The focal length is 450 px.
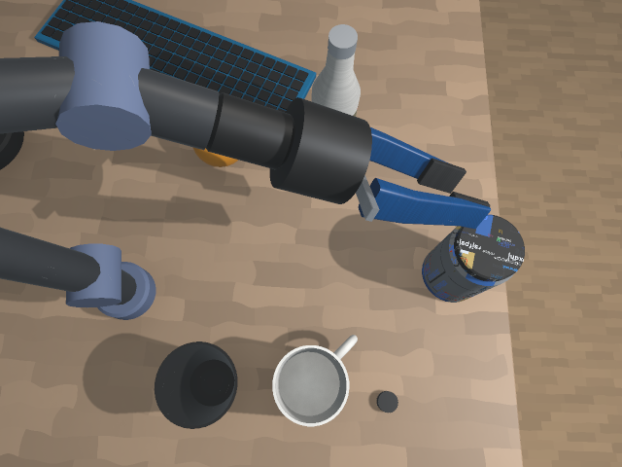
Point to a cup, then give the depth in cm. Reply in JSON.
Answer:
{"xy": [195, 384], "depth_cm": 57.2}

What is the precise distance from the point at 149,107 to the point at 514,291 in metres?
1.460

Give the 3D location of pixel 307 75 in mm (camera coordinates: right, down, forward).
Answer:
(-5, -246, 700)

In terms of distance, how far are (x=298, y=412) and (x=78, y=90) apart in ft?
1.468

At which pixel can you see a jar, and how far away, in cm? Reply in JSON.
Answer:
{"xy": [473, 260], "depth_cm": 48.4}

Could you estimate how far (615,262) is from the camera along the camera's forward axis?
1.530 meters

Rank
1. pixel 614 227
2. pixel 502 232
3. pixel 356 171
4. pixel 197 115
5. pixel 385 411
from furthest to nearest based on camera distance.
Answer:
pixel 614 227 > pixel 385 411 > pixel 502 232 > pixel 356 171 > pixel 197 115

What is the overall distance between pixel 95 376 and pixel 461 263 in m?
0.473

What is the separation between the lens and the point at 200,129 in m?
0.303

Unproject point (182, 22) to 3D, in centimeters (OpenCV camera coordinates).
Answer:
(-20.8, -34.1, 72.7)

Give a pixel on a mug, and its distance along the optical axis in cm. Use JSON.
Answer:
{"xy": [312, 383], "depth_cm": 57.5}

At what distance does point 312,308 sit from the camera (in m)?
0.608

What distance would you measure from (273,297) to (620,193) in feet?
5.072

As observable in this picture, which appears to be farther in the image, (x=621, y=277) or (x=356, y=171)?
(x=621, y=277)

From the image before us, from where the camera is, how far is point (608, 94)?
1.731 meters

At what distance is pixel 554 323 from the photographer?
1.463 m

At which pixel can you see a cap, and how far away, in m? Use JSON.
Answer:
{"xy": [387, 402], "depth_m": 0.564}

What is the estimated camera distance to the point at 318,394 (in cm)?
57.2

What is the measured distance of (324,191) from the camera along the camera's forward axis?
0.338m

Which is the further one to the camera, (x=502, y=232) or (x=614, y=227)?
(x=614, y=227)

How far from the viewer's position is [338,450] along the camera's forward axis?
556mm
